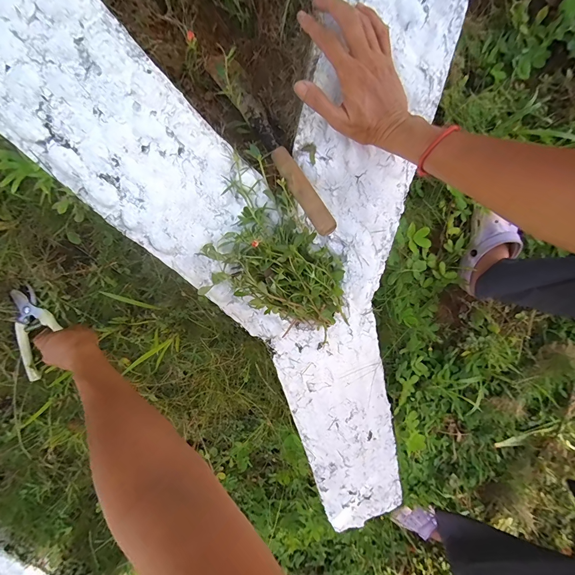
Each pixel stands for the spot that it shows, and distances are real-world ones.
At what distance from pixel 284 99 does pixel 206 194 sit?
0.169 metres

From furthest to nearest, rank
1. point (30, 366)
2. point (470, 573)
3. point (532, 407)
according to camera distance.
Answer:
point (532, 407) → point (470, 573) → point (30, 366)

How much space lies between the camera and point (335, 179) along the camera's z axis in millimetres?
404

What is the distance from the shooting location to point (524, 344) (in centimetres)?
74.1

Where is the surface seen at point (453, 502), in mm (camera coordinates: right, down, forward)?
(474, 613, 910)

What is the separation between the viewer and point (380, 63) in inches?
13.00

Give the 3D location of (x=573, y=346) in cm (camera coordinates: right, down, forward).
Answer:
(68.0, 14.0, 75.6)

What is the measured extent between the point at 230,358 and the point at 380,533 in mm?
825

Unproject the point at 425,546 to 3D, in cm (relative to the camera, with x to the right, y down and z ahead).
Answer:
(42.0, 78.7, 96.7)

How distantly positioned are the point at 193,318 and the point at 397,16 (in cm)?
48.6

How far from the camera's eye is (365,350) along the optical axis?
1.735ft

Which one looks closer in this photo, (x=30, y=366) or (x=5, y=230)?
(x=5, y=230)

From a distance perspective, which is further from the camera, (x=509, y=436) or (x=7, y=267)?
(x=509, y=436)

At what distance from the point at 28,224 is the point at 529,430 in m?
1.209

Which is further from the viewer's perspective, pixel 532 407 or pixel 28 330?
pixel 532 407

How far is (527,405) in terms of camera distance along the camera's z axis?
82.3cm

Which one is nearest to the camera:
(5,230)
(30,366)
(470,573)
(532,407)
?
(5,230)

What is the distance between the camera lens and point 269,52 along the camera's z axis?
430 mm

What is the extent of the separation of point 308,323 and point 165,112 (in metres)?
0.324

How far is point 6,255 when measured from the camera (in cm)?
50.1

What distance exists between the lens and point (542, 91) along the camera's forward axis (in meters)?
0.643

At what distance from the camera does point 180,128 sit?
35.0cm

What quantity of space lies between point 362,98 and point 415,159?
8.5 cm
